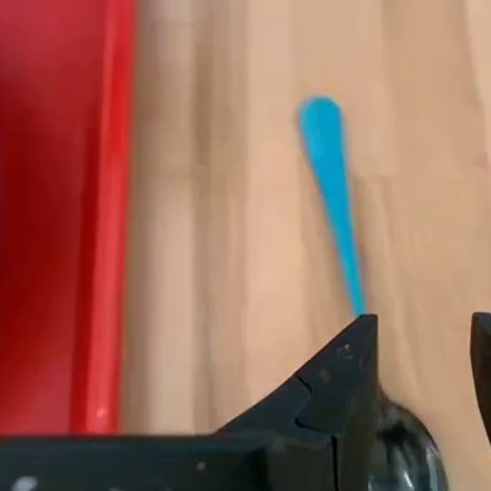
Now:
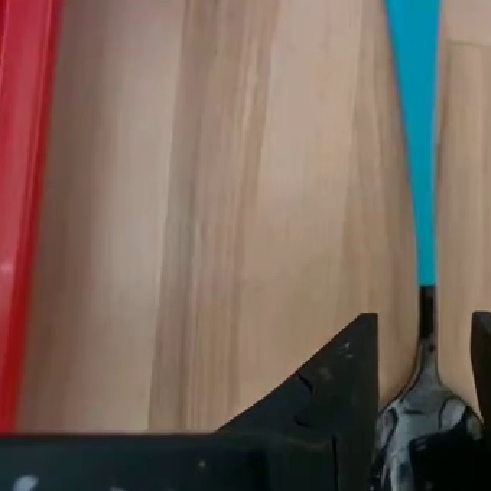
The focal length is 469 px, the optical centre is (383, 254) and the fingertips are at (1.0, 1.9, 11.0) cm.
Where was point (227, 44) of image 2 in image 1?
[218, 209]
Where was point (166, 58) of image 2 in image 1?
[183, 226]
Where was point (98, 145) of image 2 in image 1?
[148, 278]
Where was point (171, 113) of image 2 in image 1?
[189, 256]
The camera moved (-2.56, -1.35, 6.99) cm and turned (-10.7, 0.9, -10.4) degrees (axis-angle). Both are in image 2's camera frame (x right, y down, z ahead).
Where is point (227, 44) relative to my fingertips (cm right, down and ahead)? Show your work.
Match in image 1: (218, 209)
Lens distortion: small
With the camera's turn undone = (218, 209) rotated by (10.7, -0.9, 10.4) degrees = (222, 86)
Parallax in y = 86 - 44 = 42 px
Pixels from centre = 86 - 254 = -168 px
Depth = (focal length * move down - pixels from centre * move ahead) / parallax = (469 * (-1.35) - (-168) * 6.99) / 42 = (-633.15 - (-1174.32)) / 42 = 541.17 / 42 = 12.9 cm
Right of the camera = (x - centre x) * depth / focal length = (227 - 383) * 12.9 / 469 = -4.3 cm
Down from the camera = (y - centre y) * depth / focal length = (44 - 254) * 12.9 / 469 = -5.8 cm
Offset = (right, down, depth) - fingertips = (-4.3, -5.8, 12.9) - (1.0, 1.9, 11.0) = (-5.3, -7.7, 1.9) cm
Between the fingers? no
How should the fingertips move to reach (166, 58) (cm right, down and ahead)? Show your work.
Match in image 1: (183, 226)
Lens distortion: small
With the camera's turn undone = (183, 226) rotated by (10.7, -0.9, 10.4) degrees = (184, 97)
Parallax in y = 97 - 58 = 39 px
Pixels from centre = 97 - 254 = -157 px
Depth = (focal length * move down - pixels from centre * move ahead) / parallax = (469 * (-1.35) - (-157) * 6.99) / 39 = (-633.15 - (-1097.43)) / 39 = 464.28 / 39 = 11.9 cm
Right of the camera = (x - centre x) * depth / focal length = (166 - 383) * 11.9 / 469 = -5.5 cm
Down from the camera = (y - centre y) * depth / focal length = (58 - 254) * 11.9 / 469 = -5.0 cm
Offset = (right, down, depth) - fingertips = (-5.5, -5.0, 11.9) - (1.0, 1.9, 11.0) = (-6.5, -6.9, 0.9) cm
Between the fingers? no
